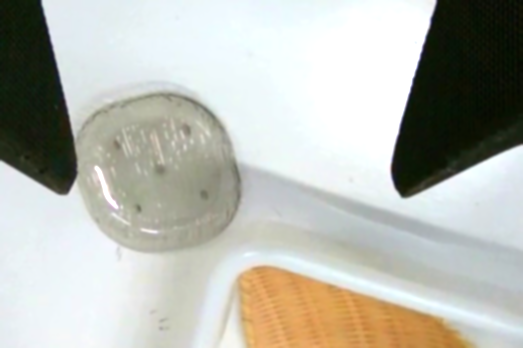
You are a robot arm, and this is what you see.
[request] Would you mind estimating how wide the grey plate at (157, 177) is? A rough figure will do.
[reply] 148 mm
